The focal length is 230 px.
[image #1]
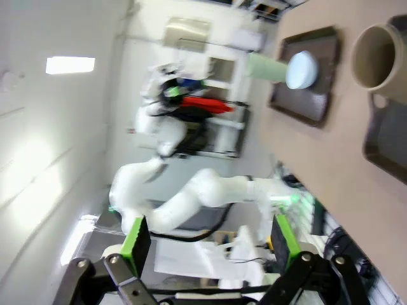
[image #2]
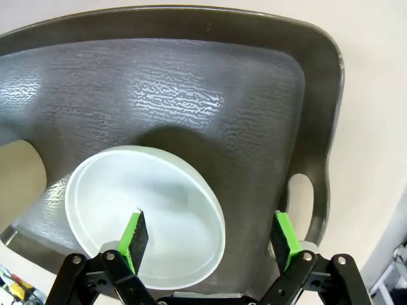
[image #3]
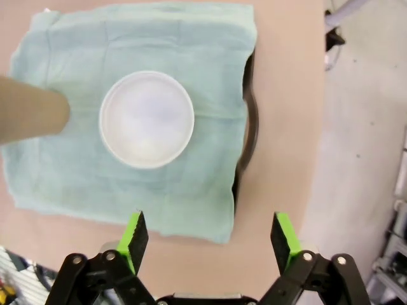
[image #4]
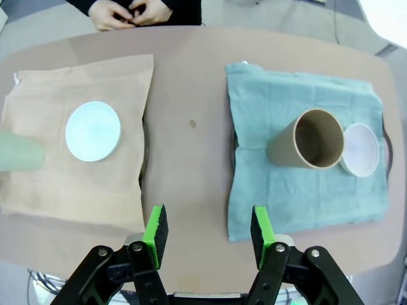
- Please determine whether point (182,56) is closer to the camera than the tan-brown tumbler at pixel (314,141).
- No
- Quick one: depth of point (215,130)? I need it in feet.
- ~1.5 feet
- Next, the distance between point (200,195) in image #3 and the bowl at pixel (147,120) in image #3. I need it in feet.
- ~0.4 feet
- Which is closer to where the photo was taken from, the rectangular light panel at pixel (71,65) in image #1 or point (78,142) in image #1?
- The rectangular light panel at pixel (71,65) in image #1
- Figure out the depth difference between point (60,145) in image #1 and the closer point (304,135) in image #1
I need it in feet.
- ~5.5 feet
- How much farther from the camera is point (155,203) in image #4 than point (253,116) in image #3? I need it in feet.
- 0.5 feet
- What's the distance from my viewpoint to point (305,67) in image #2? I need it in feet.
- ~0.5 feet
